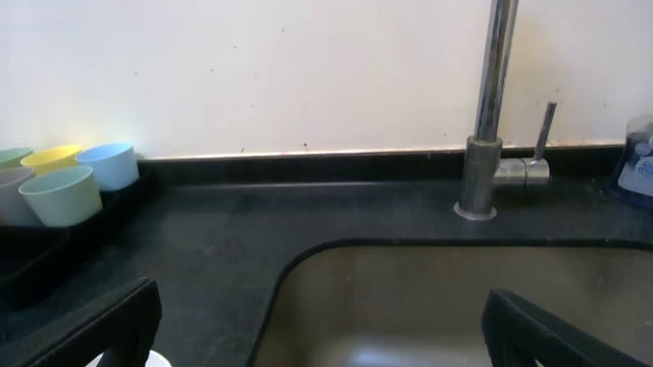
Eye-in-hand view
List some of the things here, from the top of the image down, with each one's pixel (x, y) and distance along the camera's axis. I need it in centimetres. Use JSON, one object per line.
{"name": "pastel cup", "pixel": [53, 159], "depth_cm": 49.5}
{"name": "pastel cup", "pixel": [114, 166], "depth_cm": 46.3}
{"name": "metal faucet", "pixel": [484, 168], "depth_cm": 36.7}
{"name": "dish soap bottle", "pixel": [632, 181], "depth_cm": 40.1}
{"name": "pastel cup", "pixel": [68, 196], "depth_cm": 38.4}
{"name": "black tray", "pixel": [34, 261], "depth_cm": 33.5}
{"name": "metal sink", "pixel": [367, 303], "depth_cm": 30.8}

